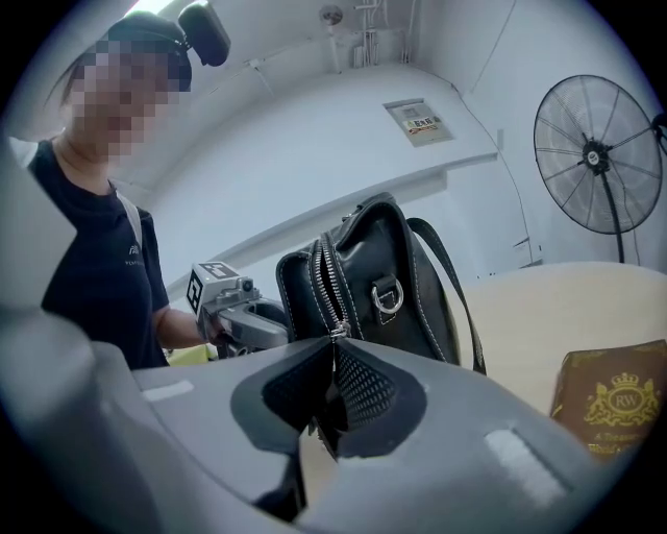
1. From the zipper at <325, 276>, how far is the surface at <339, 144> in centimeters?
131.1cm
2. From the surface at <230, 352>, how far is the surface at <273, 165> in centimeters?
134.7cm
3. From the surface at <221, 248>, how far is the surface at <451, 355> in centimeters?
149.1cm
